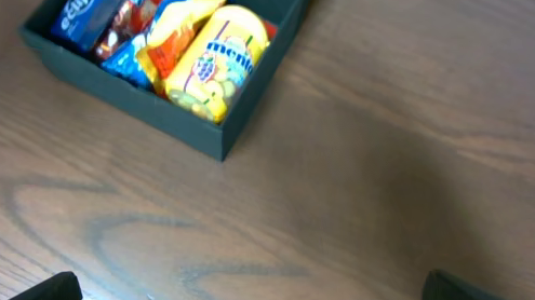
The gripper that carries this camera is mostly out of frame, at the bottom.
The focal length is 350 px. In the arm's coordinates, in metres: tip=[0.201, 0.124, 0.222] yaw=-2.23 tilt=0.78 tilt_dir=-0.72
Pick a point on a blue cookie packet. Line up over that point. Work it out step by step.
Blue cookie packet: at (92, 5)
Where the gripper would land: (230, 296)
Offset right in the picture ~ -0.128 m
Offset up in the picture ~ 0.237 m
Picture right, in the arm's axes = (cos(yaw), sin(yaw)) = (cos(-2.23), sin(-2.23)) = (-0.612, -0.790)
Picture up, in the arm's axes = (-sin(yaw), cos(yaw)) = (0.790, -0.612)
Move = offset right * picture right + offset up * picture up = -0.128 * (-0.612, -0.790) + 0.237 * (0.790, -0.612) = (0.266, -0.044) m
Goal = tip + move = (0.201, 0.124) + (0.266, -0.044) = (0.467, 0.080) m
Distance to move = sqrt(0.266**2 + (-0.044)**2) = 0.270 m
Lined up already (within 0.02 m)? 0.270 >= 0.02, so no
